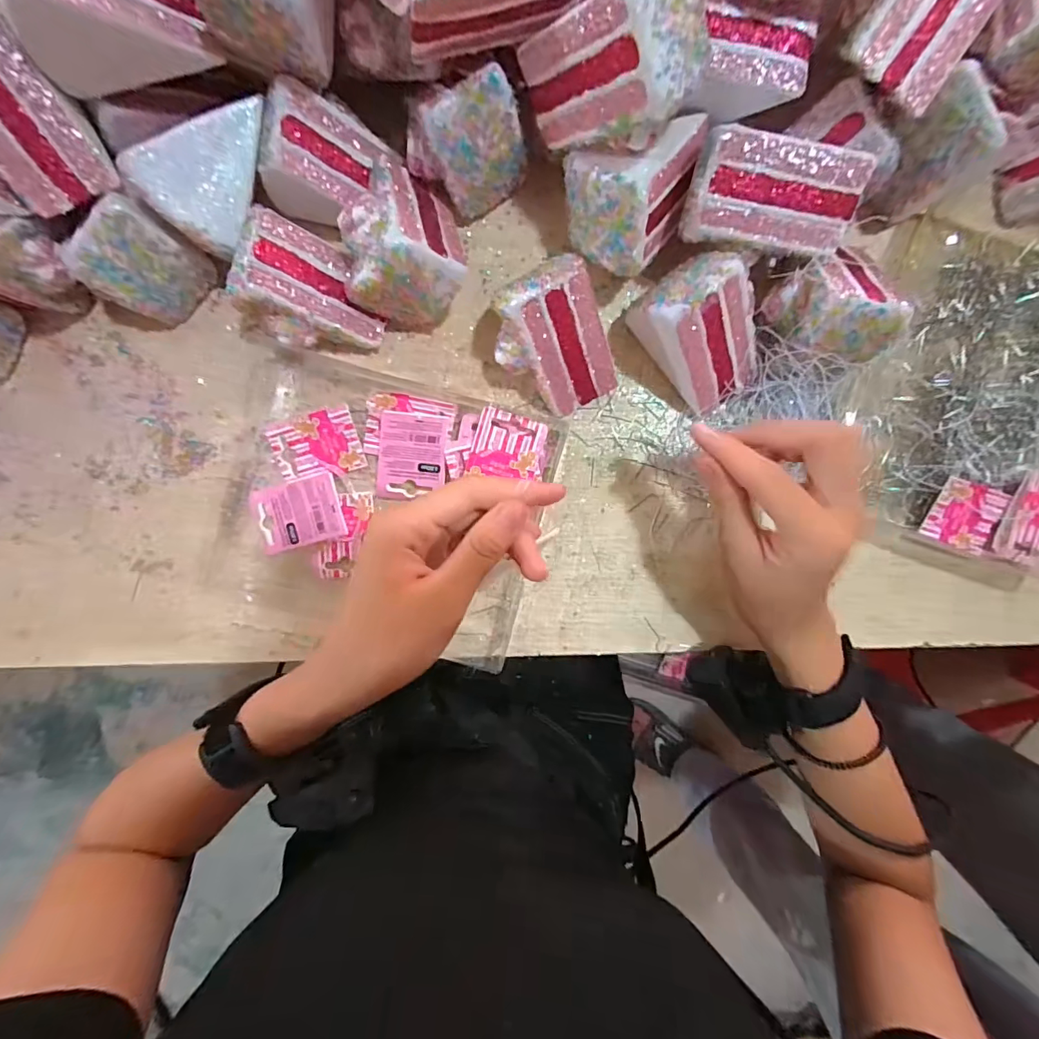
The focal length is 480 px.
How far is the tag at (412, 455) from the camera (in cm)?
32.2
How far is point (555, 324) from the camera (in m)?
0.27
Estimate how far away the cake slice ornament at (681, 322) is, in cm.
29.2
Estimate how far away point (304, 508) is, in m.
0.33
